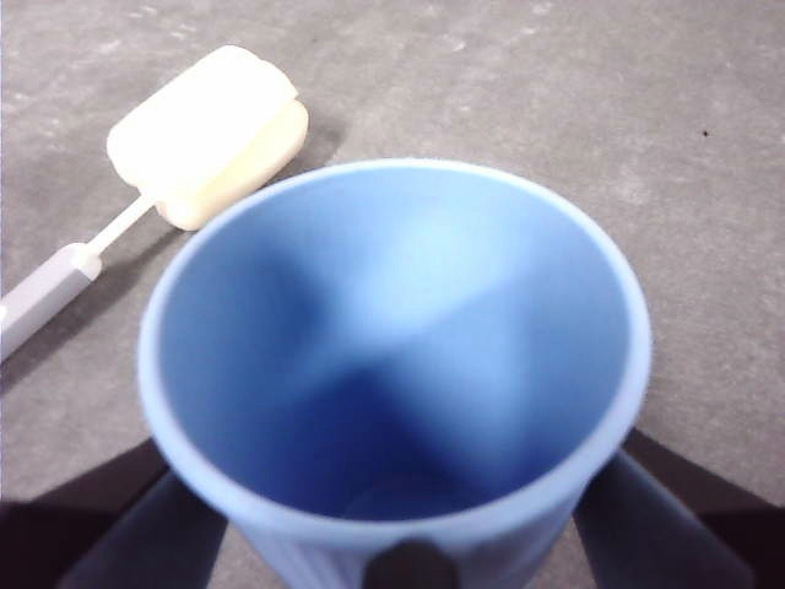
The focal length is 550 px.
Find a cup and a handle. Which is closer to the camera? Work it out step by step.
Cup: at (396, 350), depth: about 13.2 cm
Handle: at (55, 282), depth: about 21.9 cm
Comparison: 13.2 < 21.9
Closer: cup
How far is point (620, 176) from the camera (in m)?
0.250
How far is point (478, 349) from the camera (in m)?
0.125
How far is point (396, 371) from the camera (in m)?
0.135
